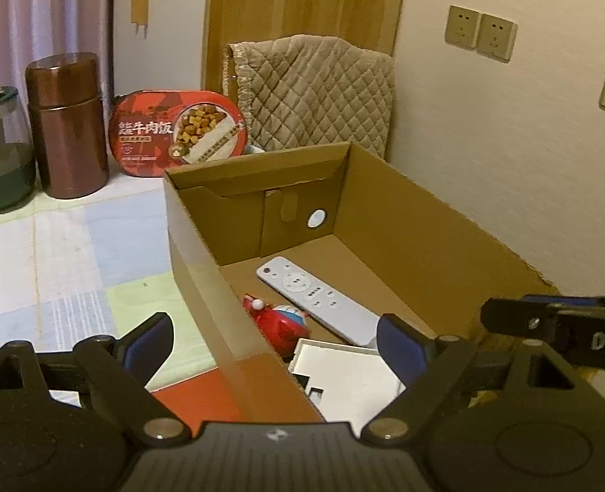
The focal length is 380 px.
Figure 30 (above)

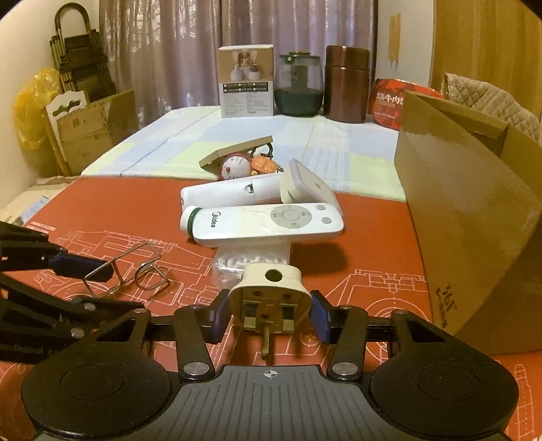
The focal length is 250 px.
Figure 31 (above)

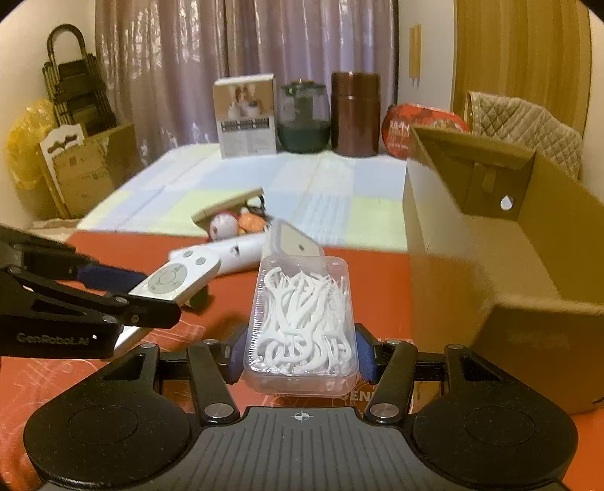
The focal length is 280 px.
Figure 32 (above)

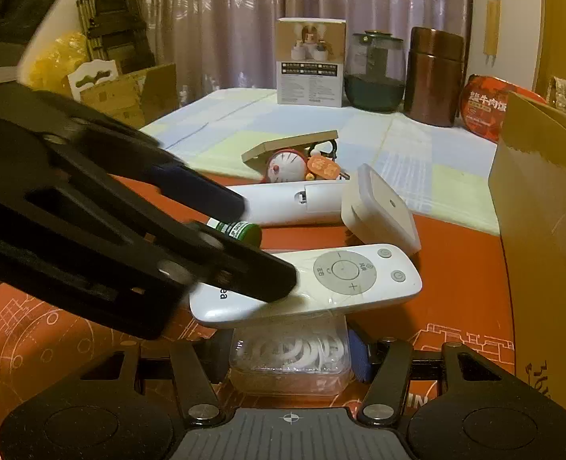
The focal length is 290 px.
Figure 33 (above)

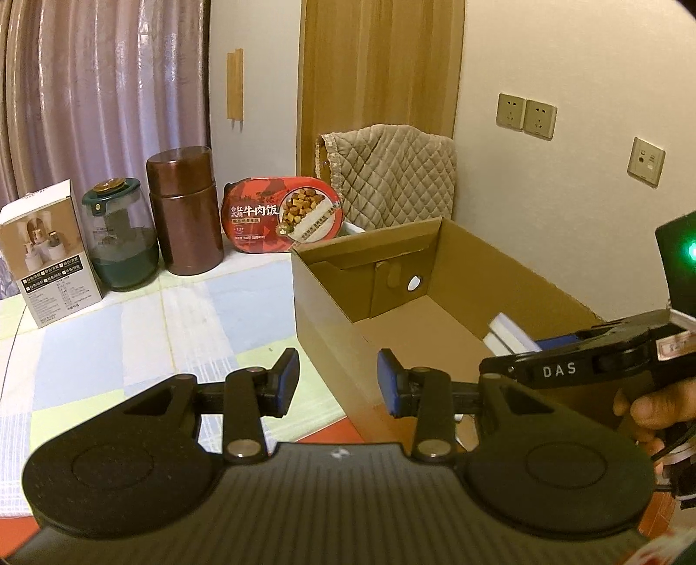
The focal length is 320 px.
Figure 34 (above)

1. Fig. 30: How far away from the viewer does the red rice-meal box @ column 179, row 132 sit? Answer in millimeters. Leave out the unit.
523
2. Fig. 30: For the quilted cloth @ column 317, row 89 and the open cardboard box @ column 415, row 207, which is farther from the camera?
quilted cloth
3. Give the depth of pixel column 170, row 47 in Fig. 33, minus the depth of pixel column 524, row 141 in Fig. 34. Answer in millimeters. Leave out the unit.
816
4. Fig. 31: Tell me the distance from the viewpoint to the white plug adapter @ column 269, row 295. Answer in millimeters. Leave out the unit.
121
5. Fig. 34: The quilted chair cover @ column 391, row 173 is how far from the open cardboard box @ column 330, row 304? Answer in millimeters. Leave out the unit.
531
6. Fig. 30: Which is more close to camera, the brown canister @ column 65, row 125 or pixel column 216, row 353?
pixel column 216, row 353
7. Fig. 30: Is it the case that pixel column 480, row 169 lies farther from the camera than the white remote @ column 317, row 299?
yes
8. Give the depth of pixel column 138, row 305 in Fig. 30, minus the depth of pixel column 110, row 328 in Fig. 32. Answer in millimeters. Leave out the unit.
254
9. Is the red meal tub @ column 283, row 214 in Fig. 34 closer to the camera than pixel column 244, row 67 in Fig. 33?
yes
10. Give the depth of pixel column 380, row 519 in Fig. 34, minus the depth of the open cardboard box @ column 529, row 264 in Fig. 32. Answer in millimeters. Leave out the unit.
-244
